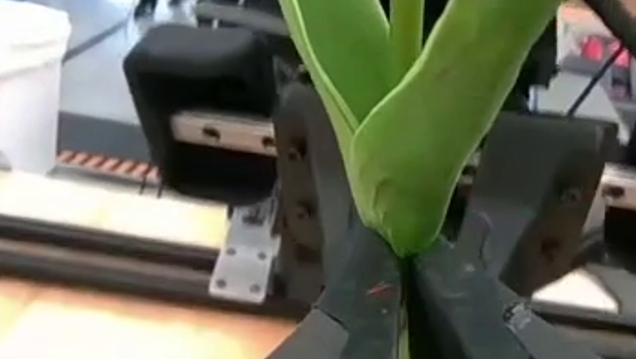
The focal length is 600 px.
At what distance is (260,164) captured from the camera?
0.201m

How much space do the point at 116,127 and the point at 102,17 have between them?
176.7cm

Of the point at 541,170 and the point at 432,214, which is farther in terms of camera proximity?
the point at 541,170

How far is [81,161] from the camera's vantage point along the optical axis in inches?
95.11

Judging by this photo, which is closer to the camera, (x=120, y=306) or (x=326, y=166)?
(x=326, y=166)

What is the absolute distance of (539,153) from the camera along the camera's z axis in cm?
14.2

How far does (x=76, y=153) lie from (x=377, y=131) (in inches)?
100.66

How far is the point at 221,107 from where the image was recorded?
185 mm

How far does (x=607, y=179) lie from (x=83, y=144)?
8.592ft

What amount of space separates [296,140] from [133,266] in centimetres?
44.7

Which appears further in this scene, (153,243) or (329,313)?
(153,243)

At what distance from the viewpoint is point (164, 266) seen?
22.44 inches

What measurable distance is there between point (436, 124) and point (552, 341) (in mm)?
41

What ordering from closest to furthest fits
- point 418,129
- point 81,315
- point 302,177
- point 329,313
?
point 329,313, point 418,129, point 302,177, point 81,315

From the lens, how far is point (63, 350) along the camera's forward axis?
1.541 feet

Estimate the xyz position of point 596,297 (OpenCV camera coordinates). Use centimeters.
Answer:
(30.1, 12.7, 63.2)

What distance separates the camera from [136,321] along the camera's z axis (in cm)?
51.1

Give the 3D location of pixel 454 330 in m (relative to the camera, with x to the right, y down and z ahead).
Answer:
(0.016, 0.018, 0.071)

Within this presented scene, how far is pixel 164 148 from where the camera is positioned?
192mm

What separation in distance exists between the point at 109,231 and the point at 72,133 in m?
2.214

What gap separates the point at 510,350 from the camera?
6.4cm

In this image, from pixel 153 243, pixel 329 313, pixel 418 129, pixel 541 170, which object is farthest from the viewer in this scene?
pixel 153 243

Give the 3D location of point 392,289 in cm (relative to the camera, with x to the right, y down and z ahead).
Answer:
(1.0, 1.5, 8.1)
